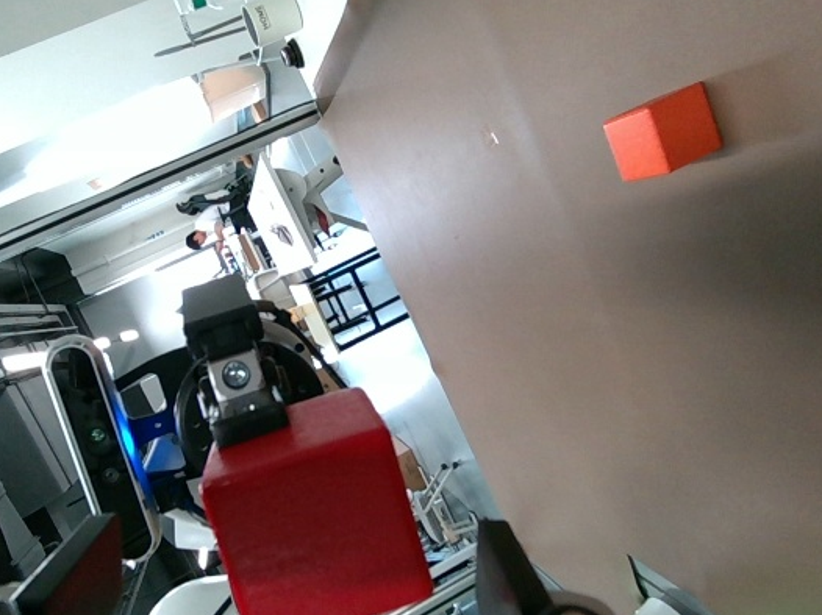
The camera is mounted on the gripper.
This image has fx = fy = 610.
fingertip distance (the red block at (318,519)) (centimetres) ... 0.8
